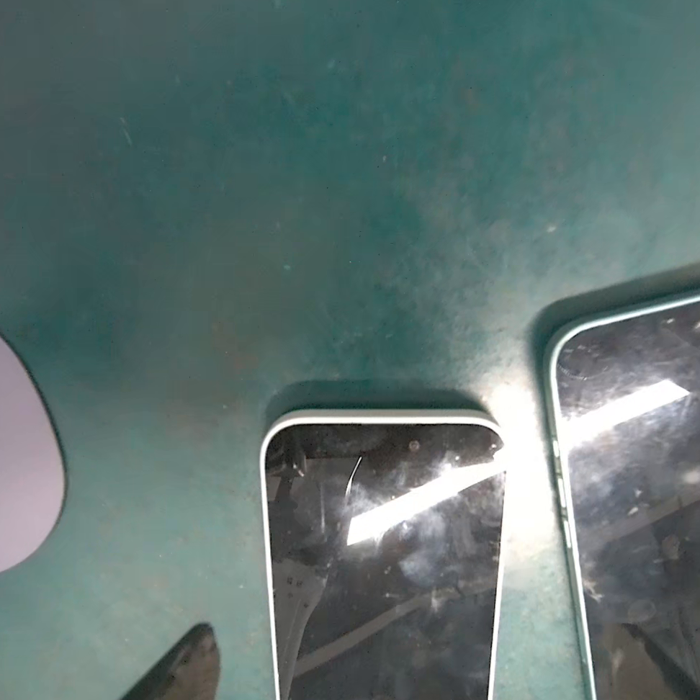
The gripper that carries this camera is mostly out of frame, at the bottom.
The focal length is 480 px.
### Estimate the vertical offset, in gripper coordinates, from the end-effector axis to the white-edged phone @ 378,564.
down: 30 millimetres

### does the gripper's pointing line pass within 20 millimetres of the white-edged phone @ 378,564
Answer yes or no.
no

